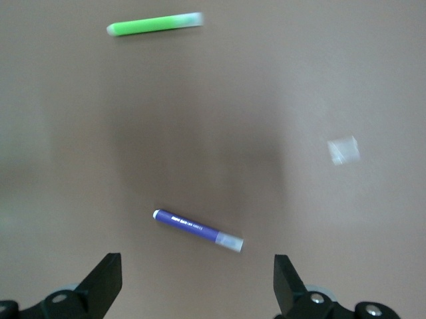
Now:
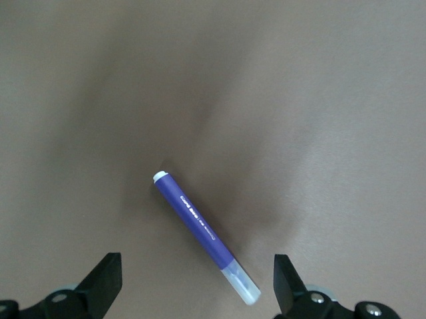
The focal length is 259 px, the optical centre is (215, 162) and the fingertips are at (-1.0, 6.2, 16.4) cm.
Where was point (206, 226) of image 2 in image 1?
[194, 225]
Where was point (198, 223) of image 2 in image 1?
[187, 226]
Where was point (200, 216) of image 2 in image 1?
[189, 221]
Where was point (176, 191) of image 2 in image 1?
[168, 216]
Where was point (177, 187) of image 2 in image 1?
[168, 214]
